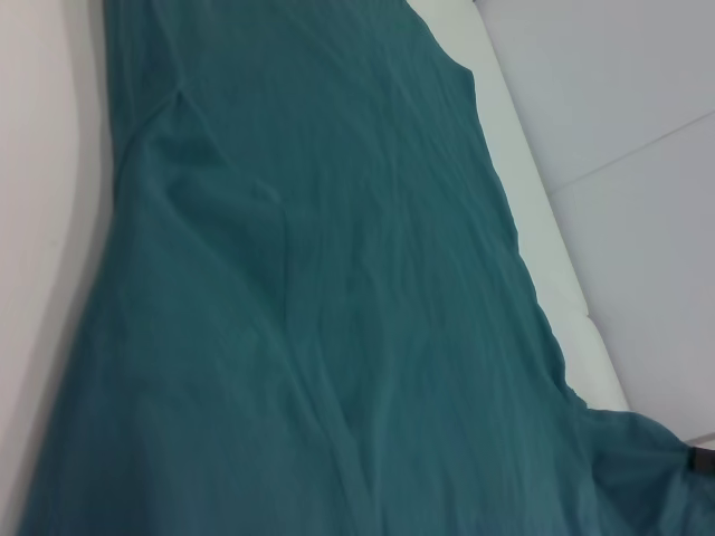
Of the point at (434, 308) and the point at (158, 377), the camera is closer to the point at (158, 377).
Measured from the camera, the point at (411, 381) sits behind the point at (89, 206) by 13.8 centimeters.
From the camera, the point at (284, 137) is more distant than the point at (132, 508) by 18.2 centimeters.
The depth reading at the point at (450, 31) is 86.7 centimeters.
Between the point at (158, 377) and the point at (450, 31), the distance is 75.6 centimeters.
